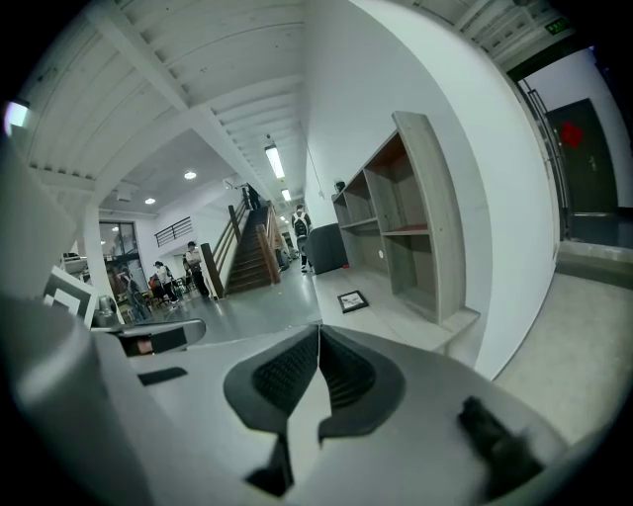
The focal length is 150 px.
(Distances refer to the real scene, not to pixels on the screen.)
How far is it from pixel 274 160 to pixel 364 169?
8.073 feet

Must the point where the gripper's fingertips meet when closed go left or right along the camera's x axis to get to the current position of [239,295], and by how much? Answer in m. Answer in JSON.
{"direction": "left", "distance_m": 1.715}

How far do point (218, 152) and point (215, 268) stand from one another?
2416 millimetres

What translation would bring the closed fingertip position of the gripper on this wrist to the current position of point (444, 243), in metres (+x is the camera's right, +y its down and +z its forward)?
(0.333, -0.077, 0.217)

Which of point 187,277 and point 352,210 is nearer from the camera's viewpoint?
point 352,210

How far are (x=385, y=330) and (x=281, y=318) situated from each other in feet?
4.58

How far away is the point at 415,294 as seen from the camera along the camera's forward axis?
0.55 metres

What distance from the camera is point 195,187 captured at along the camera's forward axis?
3367mm

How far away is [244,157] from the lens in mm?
2415

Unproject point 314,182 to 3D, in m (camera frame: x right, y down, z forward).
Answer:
(-0.094, -1.225, 2.460)

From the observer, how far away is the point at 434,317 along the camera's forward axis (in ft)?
1.25

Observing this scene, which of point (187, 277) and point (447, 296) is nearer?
point (447, 296)

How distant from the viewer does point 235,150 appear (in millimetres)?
2013

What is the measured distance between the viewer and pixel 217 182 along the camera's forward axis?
365.0 centimetres

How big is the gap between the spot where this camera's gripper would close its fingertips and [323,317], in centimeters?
53.3

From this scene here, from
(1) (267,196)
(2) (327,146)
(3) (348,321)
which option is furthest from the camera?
(1) (267,196)

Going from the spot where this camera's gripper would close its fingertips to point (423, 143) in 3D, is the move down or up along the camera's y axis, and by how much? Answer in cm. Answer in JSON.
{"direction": "up", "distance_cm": 33.9}

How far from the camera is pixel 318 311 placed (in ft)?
4.94

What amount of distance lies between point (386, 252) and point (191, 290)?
509.9cm

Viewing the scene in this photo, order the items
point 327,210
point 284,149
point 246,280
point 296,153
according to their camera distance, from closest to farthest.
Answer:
point 327,210 < point 284,149 < point 296,153 < point 246,280

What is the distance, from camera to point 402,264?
0.59 m

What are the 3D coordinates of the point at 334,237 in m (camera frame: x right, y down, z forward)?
(0.134, -0.131, 1.299)

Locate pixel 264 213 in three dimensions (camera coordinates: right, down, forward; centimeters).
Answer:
(-164.8, -116.5, 427.6)

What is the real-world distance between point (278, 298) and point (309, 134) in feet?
7.99

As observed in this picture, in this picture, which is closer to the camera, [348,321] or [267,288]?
[348,321]

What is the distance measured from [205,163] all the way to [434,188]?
14.683 feet

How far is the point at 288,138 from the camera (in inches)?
91.34
